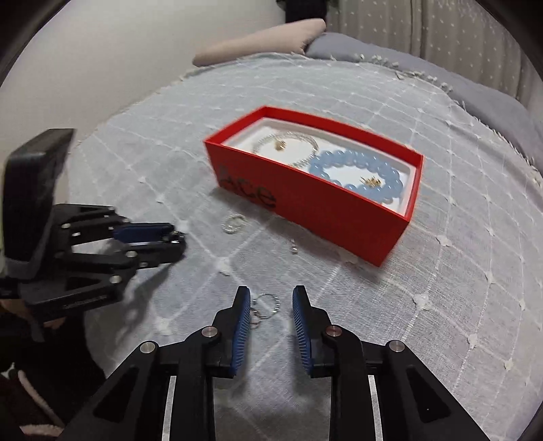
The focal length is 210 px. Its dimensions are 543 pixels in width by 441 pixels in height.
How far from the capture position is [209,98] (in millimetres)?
404

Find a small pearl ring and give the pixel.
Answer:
(233, 224)

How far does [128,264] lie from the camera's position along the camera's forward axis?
123 millimetres

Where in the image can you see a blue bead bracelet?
(360,170)

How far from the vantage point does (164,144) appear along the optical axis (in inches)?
11.81

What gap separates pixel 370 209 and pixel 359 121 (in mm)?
242

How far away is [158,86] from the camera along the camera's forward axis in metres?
0.666

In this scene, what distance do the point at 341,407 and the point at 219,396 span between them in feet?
0.332

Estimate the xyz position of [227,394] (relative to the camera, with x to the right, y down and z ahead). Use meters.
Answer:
(-0.030, 0.101, 0.108)

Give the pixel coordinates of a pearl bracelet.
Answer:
[288,146]

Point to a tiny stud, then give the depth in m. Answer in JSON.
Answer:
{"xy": [294, 249], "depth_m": 0.166}

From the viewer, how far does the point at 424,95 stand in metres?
0.378

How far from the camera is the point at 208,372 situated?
0.197 ft

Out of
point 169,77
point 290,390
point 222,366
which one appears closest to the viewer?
point 222,366

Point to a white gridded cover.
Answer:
[458,288]

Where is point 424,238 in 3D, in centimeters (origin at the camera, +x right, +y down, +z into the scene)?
(13.7, -0.1, 15.4)

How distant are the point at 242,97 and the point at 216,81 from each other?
0.820 feet

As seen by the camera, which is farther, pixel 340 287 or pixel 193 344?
pixel 340 287

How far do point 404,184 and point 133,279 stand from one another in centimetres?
24.9

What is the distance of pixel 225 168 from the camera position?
18.1cm

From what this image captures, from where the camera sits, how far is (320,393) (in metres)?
0.103

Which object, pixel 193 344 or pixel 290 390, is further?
pixel 290 390
